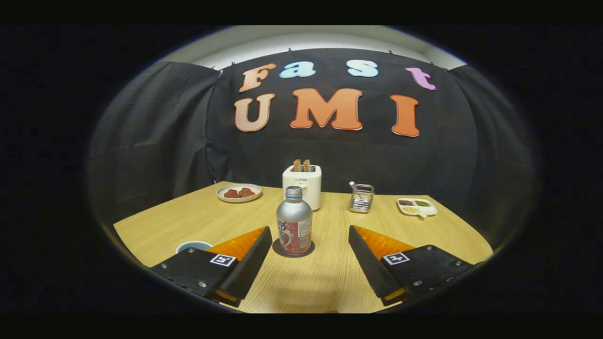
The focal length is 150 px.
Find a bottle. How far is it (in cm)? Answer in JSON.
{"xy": [294, 211], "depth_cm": 26.8}
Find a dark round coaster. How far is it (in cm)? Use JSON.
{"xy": [277, 247], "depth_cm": 31.5}
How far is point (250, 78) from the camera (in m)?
0.804
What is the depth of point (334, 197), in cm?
67.4
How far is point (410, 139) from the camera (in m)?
0.630
